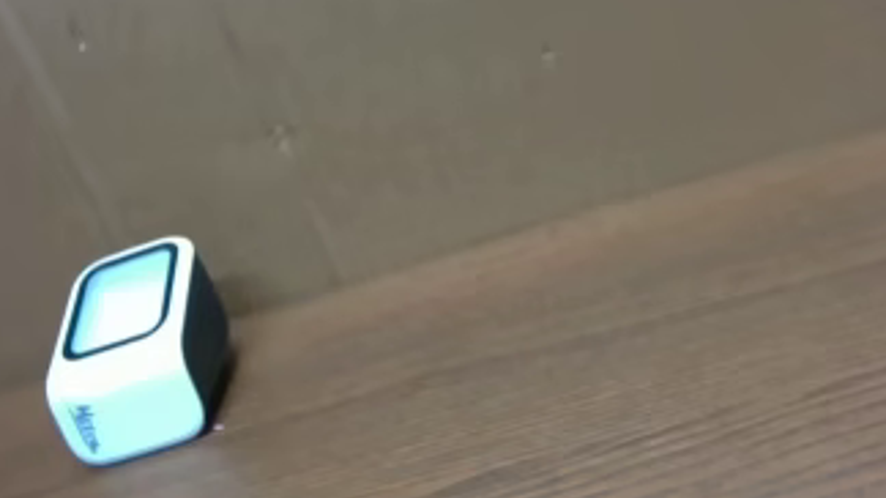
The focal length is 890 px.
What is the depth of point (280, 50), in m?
0.587
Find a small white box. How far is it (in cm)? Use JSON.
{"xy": [143, 346], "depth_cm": 51.5}
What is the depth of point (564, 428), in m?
0.420
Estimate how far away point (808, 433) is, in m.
0.363
